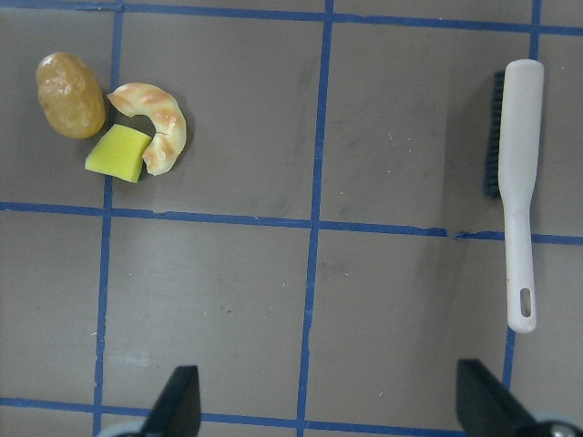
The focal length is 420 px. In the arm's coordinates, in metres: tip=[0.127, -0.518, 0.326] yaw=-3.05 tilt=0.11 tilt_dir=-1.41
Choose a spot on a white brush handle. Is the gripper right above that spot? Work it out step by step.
White brush handle: pixel (525, 73)
Where the gripper would land: (309, 271)
Gap right in the image ≈ 0.226 m
Gap up in the image ≈ 0.205 m
Image right, in the arm's axes = (cos(yaw), sin(yaw)) = (cos(-3.05), sin(-3.05)) = (-0.996, -0.091)
Image up, in the arm's axes = (-sin(yaw), cos(yaw)) = (0.091, -0.996)
Move = gap right · image right + gap up · image up = 0.226 · (-0.996, -0.091) + 0.205 · (0.091, -0.996) = (-0.206, -0.225) m
Target = tip + move = (0.127, -0.518) + (-0.206, -0.225) = (-0.079, -0.743) m
Distance to move = √((-0.206)² + (-0.225)²) = 0.305 m
Lined up (within 0.02 m)? 0.305 ≥ 0.02, so no
